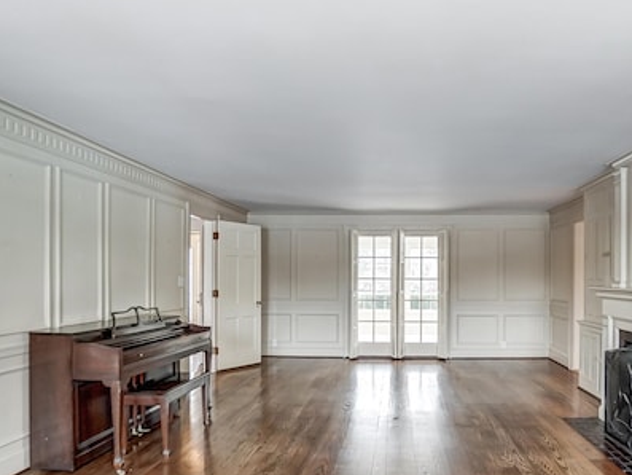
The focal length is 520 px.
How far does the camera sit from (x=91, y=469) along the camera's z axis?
3755 millimetres

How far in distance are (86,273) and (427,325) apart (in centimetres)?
528

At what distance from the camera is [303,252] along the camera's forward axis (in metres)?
8.53

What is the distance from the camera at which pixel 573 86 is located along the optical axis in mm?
2711

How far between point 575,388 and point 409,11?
17.2 feet

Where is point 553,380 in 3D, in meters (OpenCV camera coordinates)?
(2.99, 1.80, 6.19)

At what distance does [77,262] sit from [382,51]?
3057 millimetres

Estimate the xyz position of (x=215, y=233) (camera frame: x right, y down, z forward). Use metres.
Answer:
(-1.30, -0.05, 7.27)

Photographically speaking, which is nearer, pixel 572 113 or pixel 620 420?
pixel 572 113

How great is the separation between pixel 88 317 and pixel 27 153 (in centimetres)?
136

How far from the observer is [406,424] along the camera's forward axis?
14.8 feet

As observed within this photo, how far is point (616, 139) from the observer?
370 centimetres

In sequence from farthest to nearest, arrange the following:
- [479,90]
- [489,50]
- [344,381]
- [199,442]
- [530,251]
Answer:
[530,251] > [344,381] > [199,442] > [479,90] > [489,50]

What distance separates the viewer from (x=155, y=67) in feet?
9.08

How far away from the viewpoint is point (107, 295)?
4.70 meters

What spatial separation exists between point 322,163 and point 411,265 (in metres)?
3.85

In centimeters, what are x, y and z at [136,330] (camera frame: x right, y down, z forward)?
(-136, 72, 427)

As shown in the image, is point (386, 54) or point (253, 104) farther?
point (253, 104)

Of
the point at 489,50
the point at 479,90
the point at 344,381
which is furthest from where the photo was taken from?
the point at 344,381

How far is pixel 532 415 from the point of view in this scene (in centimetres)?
467

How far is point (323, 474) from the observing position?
348 cm

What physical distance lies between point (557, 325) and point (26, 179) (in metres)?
6.83

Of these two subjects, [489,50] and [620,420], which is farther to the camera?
[620,420]
